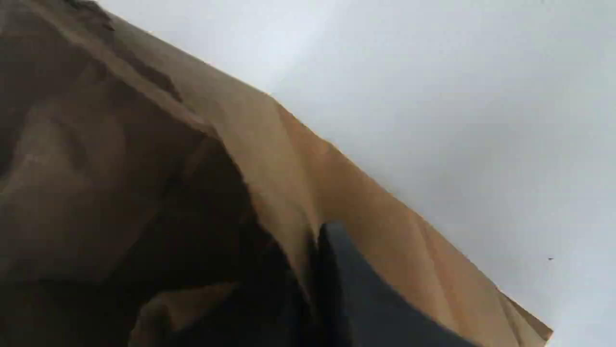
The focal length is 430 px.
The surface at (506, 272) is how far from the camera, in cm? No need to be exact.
28 cm
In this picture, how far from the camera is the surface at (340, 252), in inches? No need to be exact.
4 in
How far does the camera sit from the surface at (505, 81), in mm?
323 mm
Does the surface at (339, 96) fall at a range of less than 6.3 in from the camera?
no
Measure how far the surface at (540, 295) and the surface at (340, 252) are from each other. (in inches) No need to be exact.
9 in
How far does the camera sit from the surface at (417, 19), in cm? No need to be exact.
37 cm
